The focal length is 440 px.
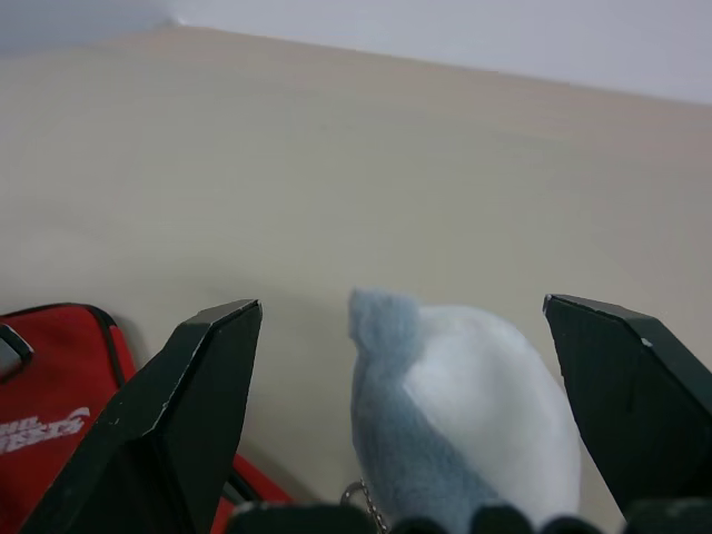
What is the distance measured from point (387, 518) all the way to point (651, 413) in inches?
2.70

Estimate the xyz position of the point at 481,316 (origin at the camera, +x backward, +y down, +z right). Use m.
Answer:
(-0.132, 0.015, 0.039)

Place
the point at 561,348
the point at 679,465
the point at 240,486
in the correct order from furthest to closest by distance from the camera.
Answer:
the point at 240,486
the point at 561,348
the point at 679,465

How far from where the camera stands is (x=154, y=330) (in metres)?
0.22

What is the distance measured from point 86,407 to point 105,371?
1.8 cm

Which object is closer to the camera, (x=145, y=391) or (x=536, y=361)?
(x=145, y=391)

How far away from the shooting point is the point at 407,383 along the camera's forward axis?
11.7cm

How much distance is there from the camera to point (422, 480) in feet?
0.34

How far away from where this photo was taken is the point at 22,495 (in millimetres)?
148

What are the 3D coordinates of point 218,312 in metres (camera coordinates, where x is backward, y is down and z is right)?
(-0.087, 0.009, -0.026)

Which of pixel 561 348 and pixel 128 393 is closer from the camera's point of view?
pixel 128 393

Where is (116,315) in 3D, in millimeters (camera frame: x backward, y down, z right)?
(-230, 26, -124)

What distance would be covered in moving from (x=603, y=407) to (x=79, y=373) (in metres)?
0.20

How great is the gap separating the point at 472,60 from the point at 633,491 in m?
0.59

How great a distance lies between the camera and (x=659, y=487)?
6.6cm

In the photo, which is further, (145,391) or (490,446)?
(490,446)

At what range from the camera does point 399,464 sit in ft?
0.36

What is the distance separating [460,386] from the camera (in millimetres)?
116

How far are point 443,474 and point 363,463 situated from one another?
24mm

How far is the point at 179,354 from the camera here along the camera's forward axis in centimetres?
6.9

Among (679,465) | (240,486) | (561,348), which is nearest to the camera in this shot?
(679,465)

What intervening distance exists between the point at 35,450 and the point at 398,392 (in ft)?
0.46

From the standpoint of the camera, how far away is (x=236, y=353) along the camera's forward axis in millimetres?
85
